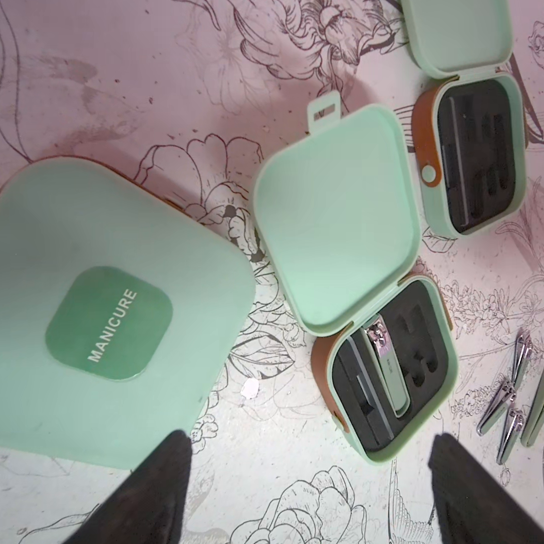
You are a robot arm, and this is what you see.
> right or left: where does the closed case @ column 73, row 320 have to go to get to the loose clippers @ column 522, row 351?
right
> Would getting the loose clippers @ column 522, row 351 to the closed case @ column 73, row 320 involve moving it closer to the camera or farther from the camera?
closer
